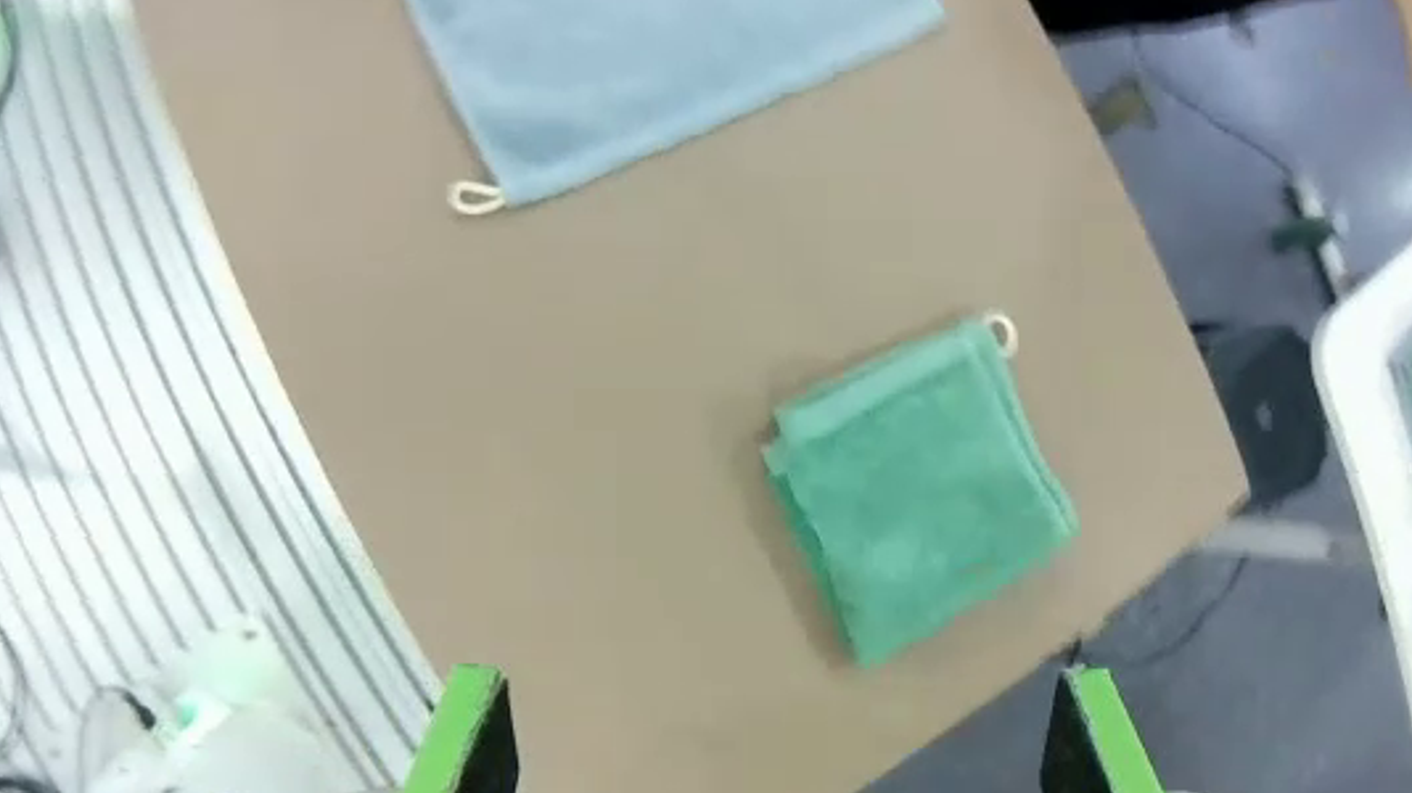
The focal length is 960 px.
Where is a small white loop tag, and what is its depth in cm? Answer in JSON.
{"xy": [471, 196], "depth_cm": 55.5}
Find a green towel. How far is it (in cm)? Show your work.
Pixel: (924, 500)
Endpoints: (860, 368), (976, 600)
Size in the image = √((976 - 860)² + (600 - 368)²) = 259 px
Actual size ≈ 17.0 cm
Distance = focal length · actual size / size in the image = 960 · 17.0 / 259 = 63.0 cm
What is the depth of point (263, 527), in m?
0.627
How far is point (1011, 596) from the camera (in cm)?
65.5
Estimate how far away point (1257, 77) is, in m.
1.906
